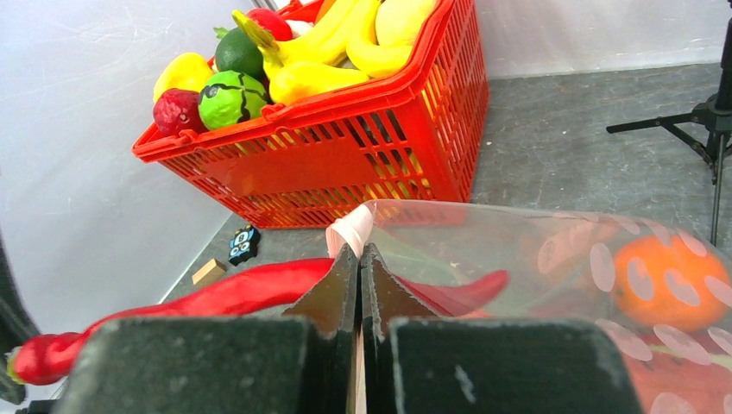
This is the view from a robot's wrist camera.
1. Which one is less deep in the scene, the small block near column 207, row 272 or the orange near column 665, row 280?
The orange.
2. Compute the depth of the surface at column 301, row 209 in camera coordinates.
54.2 centimetres.
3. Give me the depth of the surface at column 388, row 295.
9.2 centimetres.
